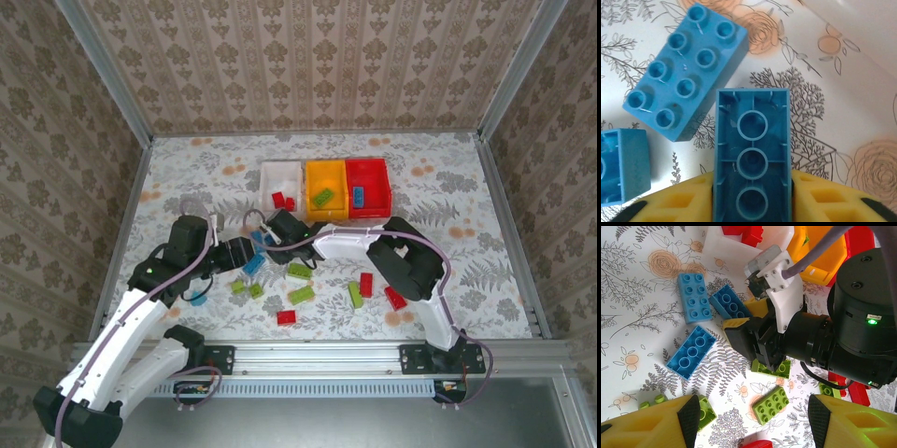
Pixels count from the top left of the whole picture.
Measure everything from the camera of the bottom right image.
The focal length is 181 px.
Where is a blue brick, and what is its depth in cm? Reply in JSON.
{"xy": [729, 304], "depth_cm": 26.8}
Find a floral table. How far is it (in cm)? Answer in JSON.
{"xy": [638, 272], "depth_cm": 22.2}
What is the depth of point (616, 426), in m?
0.06
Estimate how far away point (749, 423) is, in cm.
27.6
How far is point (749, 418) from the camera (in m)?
0.28
